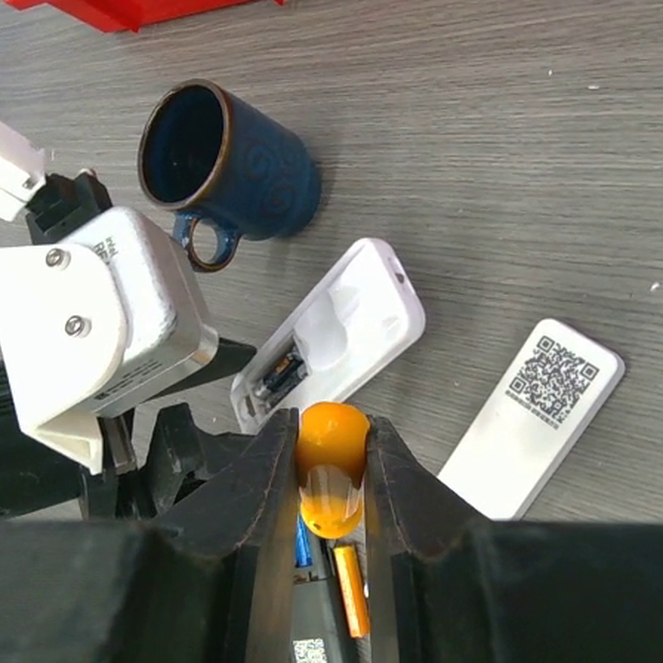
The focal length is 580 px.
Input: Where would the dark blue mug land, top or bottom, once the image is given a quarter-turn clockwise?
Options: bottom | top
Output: top
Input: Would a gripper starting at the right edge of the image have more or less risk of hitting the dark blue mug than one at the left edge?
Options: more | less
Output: less
